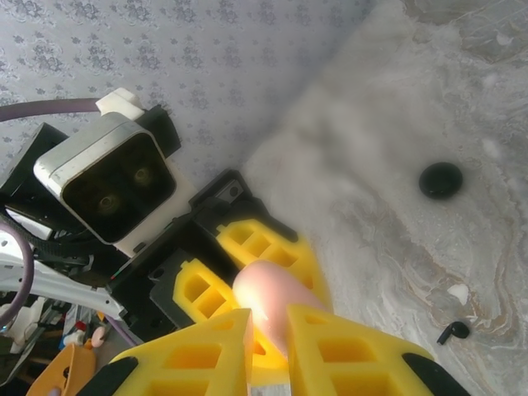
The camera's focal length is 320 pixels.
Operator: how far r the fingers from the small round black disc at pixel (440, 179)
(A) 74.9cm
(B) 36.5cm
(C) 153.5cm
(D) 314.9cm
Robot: (B) 36.5cm
